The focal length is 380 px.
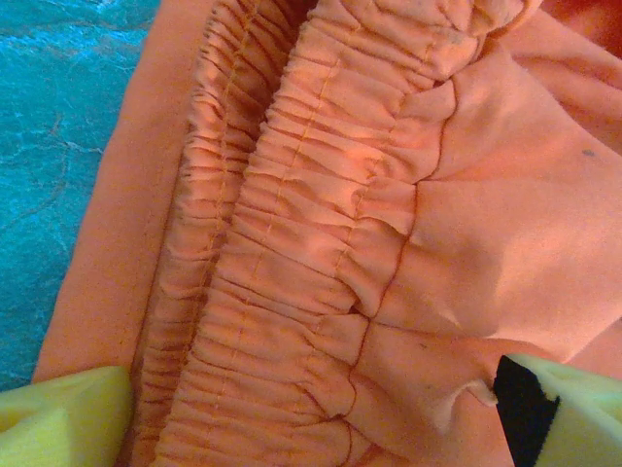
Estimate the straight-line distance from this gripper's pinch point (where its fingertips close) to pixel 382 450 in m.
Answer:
0.03

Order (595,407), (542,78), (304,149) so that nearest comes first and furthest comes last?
(595,407), (304,149), (542,78)

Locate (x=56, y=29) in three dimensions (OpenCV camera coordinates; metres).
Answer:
(-0.066, -0.054, 0.100)

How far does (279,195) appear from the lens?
86mm

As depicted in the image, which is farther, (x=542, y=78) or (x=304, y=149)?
(x=542, y=78)

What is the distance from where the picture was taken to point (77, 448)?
75 millimetres

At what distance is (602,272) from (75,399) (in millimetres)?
122

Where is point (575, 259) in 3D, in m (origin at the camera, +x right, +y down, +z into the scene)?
(0.065, 0.006, 0.092)

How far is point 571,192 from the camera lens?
92 millimetres

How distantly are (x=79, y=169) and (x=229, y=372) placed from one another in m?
0.07

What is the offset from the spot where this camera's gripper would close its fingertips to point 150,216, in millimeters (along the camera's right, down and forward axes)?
(-42, -39, 6)

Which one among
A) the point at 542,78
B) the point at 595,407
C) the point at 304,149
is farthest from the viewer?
the point at 542,78

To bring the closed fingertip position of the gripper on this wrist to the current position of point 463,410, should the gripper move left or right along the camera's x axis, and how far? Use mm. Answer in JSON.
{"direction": "right", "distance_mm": 38}

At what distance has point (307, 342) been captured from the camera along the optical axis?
8.9cm

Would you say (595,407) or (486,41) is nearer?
(595,407)

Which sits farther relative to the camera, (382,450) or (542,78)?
(542,78)

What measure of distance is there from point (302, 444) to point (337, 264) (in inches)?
1.69

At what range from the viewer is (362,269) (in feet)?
0.29

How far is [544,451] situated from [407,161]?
67mm

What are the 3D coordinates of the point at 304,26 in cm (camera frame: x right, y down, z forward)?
(0.0, -4.7, 8.6)

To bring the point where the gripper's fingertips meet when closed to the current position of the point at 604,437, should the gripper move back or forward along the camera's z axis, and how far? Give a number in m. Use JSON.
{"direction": "back", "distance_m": 0.033}

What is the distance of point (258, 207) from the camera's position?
86 mm

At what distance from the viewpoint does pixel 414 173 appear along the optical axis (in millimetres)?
91

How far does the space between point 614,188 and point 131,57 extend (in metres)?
0.13

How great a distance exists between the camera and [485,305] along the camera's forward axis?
89 millimetres

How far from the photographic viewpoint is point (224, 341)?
0.09 meters
